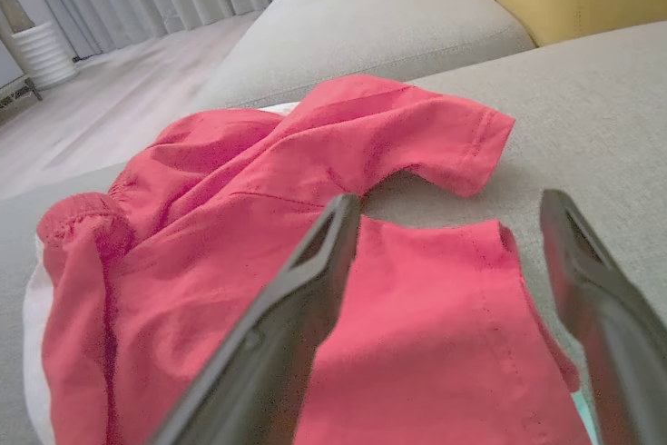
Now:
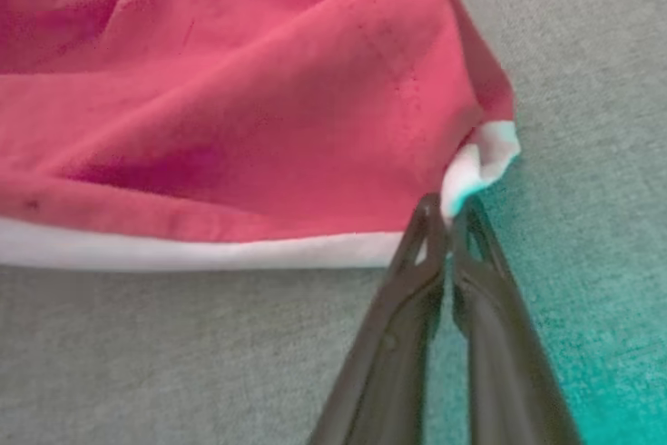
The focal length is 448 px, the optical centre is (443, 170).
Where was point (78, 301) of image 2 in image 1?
out of view
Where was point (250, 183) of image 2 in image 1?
[387, 408]
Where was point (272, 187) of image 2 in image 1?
[402, 412]
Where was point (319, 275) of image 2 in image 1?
out of view
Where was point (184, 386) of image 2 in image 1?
out of view
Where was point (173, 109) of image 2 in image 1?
[348, 357]
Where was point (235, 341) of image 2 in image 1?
out of view
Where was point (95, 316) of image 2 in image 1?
out of view
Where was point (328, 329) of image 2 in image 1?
out of view
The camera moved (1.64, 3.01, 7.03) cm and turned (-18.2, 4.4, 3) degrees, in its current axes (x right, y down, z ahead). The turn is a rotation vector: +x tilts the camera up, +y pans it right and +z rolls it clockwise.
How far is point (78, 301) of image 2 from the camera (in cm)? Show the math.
In image 1: out of view, so can't triangulate
Depth by eye ≈ 11.2 cm
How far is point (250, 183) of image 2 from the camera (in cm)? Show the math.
In image 1: (387, 408)
Lens distortion: small
Corrected for the turn = (387, 408) rotated by (18.2, -4.4, -3) degrees = (367, 252)
Shift in x = 367 - 250 = 117 px
Pixels from centre = 367 - 443 = -76 px
Depth = (focal length · move right - pixels from centre · move ahead) / shift = (448 · 1.64 - (-76) · 7.03) / 117 = (734.72 - (-534.28)) / 117 = 1269 / 117 = 10.8 cm
